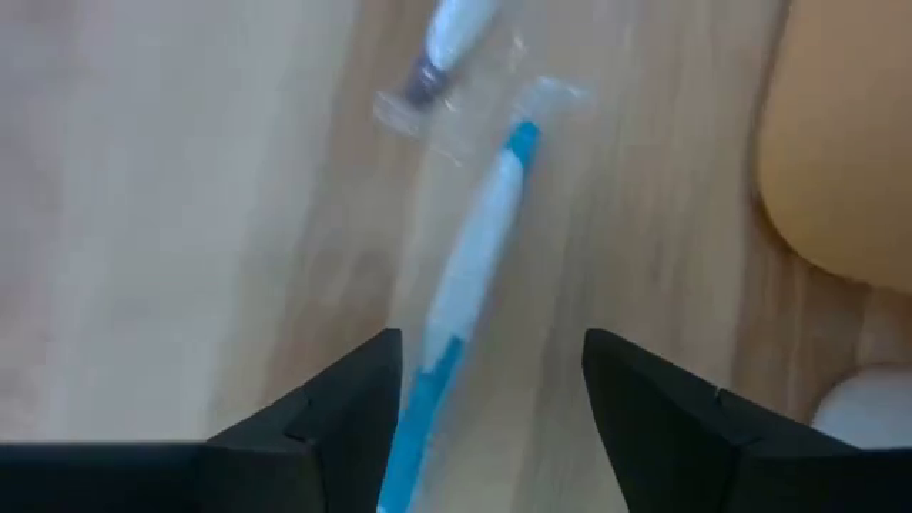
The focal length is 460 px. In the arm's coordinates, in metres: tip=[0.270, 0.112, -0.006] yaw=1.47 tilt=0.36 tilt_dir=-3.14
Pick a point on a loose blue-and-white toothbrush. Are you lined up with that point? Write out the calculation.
Loose blue-and-white toothbrush: pixel (459, 308)
Where the gripper would land: (499, 335)
Gap right in the picture ≈ -0.011 m
Gap up in the picture ≈ 0.007 m
Picture right, in the arm's axes = (cos(yaw), sin(yaw)) = (cos(1.47), sin(1.47)) = (0.101, 0.995)
Picture up, in the arm's axes = (-sin(yaw), cos(yaw)) = (-0.995, 0.101)
Move = gap right × picture right + gap up × picture up = -0.011 × (0.101, 0.995) + 0.007 × (-0.995, 0.101) = (-0.008, -0.010) m
Target = tip + move = (0.270, 0.112) + (-0.008, -0.010) = (0.262, 0.102) m
Distance to move = √((-0.008)² + (-0.010)²) = 0.013 m
Lined up (within 0.02 m)? 0.013 < 0.02, so yes
